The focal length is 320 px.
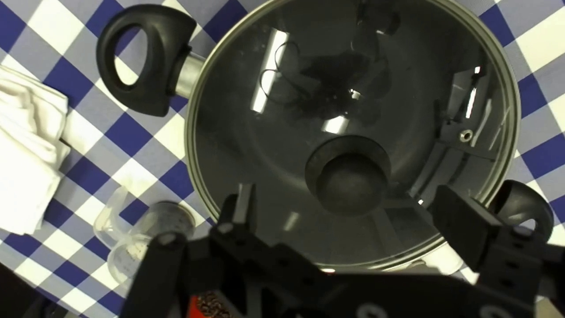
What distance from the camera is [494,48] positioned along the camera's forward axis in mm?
211

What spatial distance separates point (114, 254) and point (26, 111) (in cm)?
18.0

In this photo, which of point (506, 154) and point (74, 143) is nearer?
point (506, 154)

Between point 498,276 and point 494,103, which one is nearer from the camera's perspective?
point 498,276

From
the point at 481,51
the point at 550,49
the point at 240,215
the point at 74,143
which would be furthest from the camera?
the point at 74,143

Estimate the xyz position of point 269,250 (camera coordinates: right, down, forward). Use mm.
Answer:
(-4, 27, 98)

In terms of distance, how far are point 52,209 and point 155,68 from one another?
33.5cm

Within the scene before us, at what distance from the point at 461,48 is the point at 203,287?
0.22 m

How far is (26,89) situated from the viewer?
13.74 inches

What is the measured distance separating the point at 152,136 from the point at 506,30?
1.269ft

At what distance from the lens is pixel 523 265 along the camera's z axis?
3.60 inches

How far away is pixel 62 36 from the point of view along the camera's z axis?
13.14 inches

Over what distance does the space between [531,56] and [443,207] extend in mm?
267

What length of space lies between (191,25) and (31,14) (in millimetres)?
215

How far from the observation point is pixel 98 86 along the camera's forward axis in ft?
1.17

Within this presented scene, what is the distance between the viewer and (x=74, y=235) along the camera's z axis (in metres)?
0.46

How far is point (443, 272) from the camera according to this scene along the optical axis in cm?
45.4

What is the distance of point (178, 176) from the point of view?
40.7 centimetres

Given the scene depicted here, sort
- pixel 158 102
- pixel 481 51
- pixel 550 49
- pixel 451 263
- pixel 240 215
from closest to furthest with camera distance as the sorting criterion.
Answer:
pixel 240 215, pixel 481 51, pixel 158 102, pixel 550 49, pixel 451 263

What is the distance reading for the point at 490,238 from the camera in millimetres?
121

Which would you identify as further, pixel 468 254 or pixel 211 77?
pixel 211 77

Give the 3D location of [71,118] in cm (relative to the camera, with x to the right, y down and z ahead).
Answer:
(-24.6, -4.9, 37.7)

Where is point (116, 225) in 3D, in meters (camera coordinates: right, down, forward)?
(-0.231, 0.091, 0.450)
